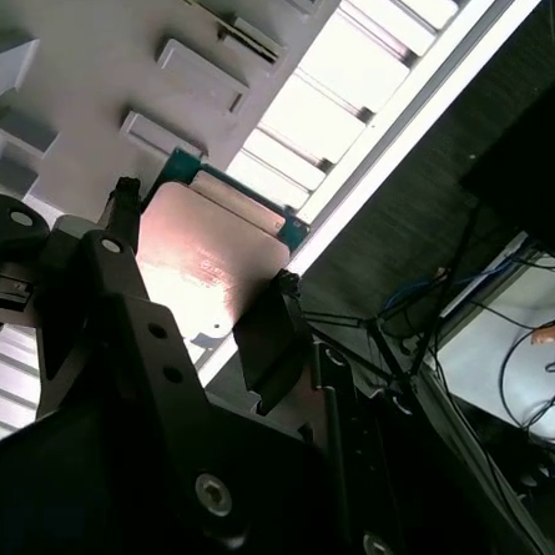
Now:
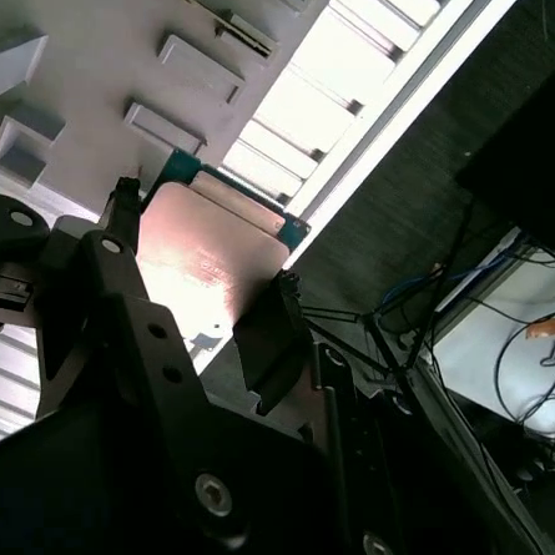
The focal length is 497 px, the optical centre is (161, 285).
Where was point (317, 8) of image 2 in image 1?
[327, 10]
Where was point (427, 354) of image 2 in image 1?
[430, 360]
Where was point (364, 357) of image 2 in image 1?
[367, 363]
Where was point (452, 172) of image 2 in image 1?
[456, 175]
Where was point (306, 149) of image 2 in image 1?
[313, 159]
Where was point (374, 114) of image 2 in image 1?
[386, 122]
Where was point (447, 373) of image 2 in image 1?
[451, 379]
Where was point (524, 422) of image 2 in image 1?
[529, 427]
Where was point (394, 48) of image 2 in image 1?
[408, 52]
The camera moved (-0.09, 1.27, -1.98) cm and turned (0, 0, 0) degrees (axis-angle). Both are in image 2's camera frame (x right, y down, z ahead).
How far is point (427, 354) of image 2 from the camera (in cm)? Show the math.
Match in image 1: (430, 360)
Lens distortion: small
Corrected for the turn = (430, 360) rotated by (0, 0, 0) degrees = (430, 360)
Shift in y = 360 − 354 = 6 px, too small to triangulate
Estimated depth ≈ 131.1 cm
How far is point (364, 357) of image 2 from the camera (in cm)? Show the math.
Match in image 1: (367, 363)
Lens distortion: small
Corrected for the turn = (367, 363) rotated by (0, 0, 0) degrees = (367, 363)
Shift in y = 363 − 357 = 6 px, too small to triangulate
Estimated depth ≈ 115.6 cm
